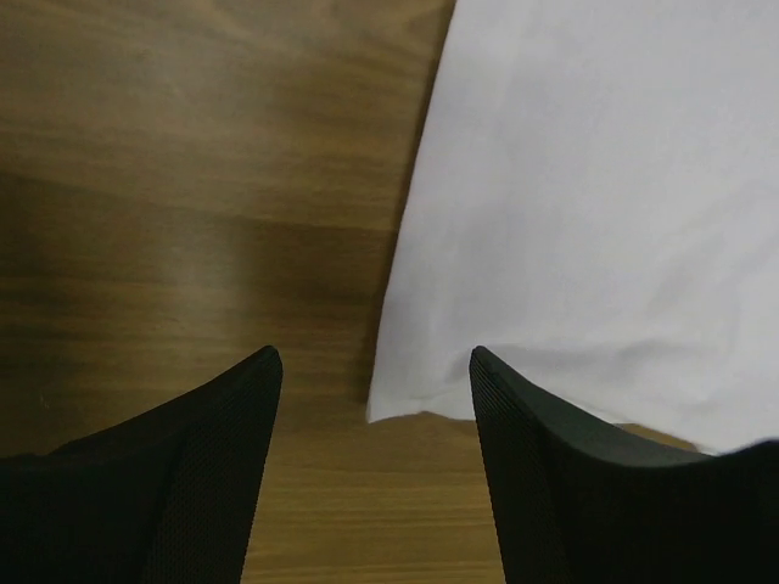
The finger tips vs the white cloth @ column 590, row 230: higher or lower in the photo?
lower
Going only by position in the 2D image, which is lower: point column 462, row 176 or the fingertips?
the fingertips
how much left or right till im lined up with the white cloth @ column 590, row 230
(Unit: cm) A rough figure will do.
8 right
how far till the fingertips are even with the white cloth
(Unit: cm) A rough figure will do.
5
